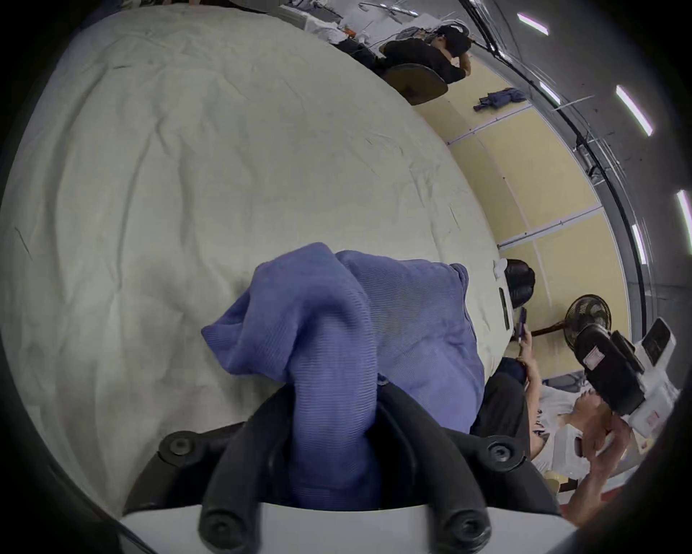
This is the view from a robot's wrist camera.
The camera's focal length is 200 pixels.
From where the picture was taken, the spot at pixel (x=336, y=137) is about 18.5 cm away.
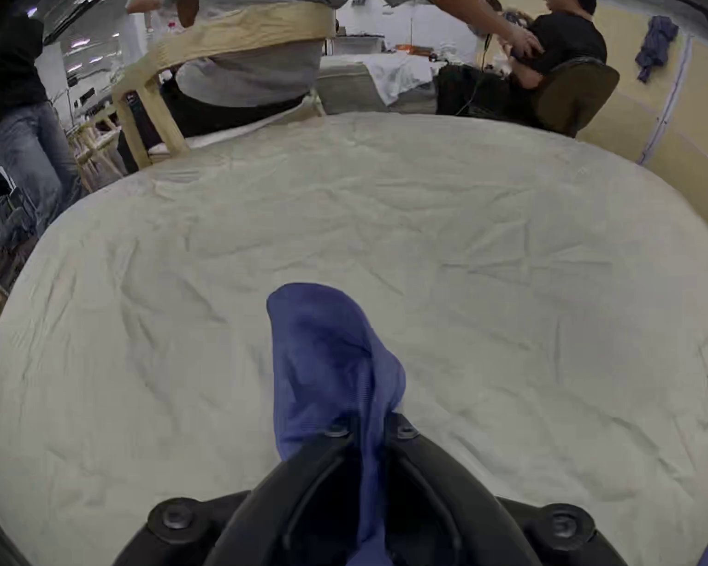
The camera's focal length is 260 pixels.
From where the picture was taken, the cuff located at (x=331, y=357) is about 12.1 cm away.
